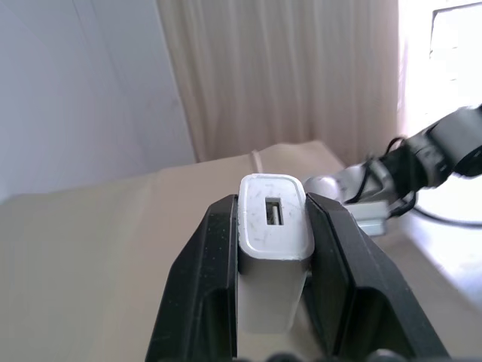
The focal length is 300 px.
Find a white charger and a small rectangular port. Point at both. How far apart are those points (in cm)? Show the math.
White charger: pixel (276, 244), depth ≈ 8.2 cm
Small rectangular port: pixel (273, 204), depth ≈ 9.8 cm
Offset across the image ≈ 1.0 cm
Depth offset = 9.8 - 8.2 = 1.6 cm
Straight-line distance = √(offset across the image² + depth offset²) = √(1.0² + 1.6²) = 1.9 cm
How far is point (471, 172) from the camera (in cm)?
31.1
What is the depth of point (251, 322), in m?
0.10
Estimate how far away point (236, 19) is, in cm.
128.0
